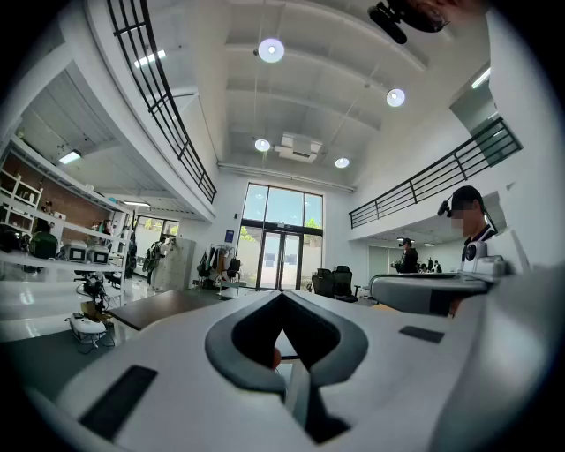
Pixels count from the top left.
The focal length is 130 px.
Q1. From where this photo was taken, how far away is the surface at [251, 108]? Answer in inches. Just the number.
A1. 148

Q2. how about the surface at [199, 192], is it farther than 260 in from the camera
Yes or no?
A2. no

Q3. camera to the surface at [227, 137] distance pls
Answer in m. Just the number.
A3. 4.77

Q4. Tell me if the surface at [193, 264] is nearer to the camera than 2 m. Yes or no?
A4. no

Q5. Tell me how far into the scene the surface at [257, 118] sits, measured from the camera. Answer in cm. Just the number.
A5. 418

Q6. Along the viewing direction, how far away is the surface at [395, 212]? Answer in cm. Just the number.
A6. 356

